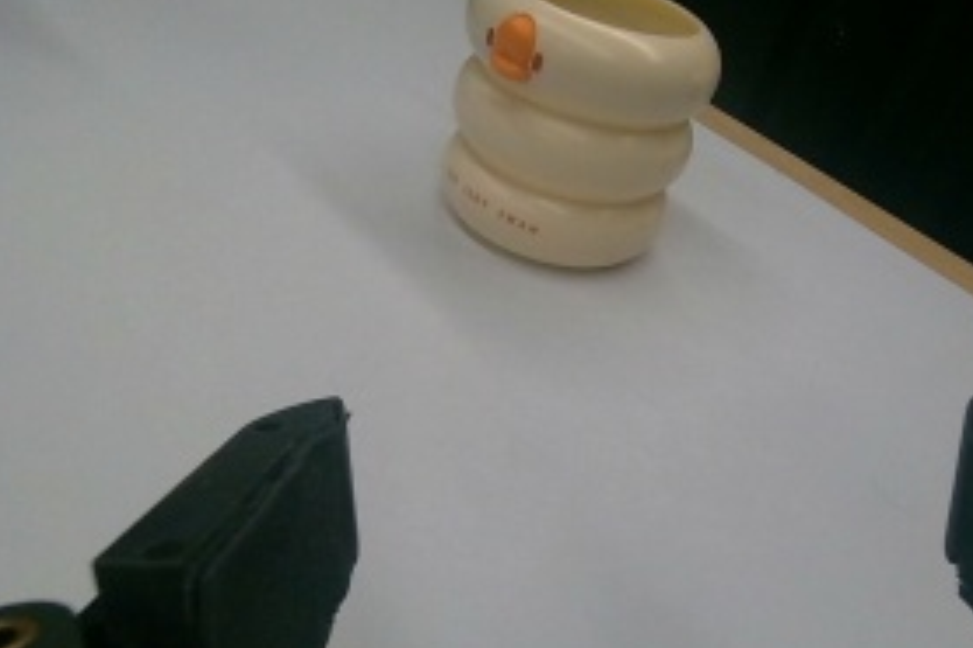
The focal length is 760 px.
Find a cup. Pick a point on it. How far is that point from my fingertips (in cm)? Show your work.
Where the fingertips would meet: at (643, 432), depth ≈ 11.2 cm
Cup: at (579, 117), depth ≈ 28.3 cm
Ahead = object depth - fingertip depth = 28.3 - 11.2 = 17.1 cm
Right of the fingertips ≈ -1.0 cm
Down from the fingertips ≈ -10.7 cm
Distance = √(ahead² + right² + down²) = √(17.1² + (-1.0)² + (-10.7)²) = 20.2 cm
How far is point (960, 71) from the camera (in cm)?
149.6
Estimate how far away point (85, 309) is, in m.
0.236
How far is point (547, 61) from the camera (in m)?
0.268
